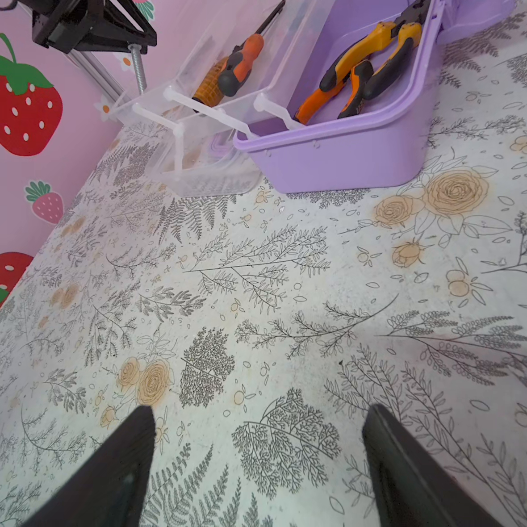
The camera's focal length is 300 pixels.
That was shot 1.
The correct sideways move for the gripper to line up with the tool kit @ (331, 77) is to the right.
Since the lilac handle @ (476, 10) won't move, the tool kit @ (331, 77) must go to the right in the image to meet it.
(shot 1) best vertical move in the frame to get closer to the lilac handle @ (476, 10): up
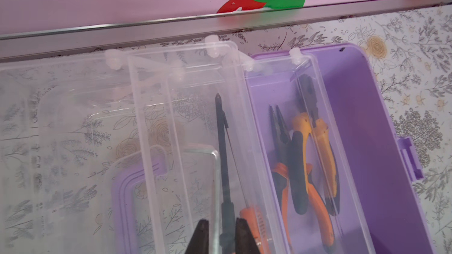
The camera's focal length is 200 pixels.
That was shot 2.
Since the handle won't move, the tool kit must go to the right in the image to meet it.
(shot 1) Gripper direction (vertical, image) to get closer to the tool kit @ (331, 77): up.
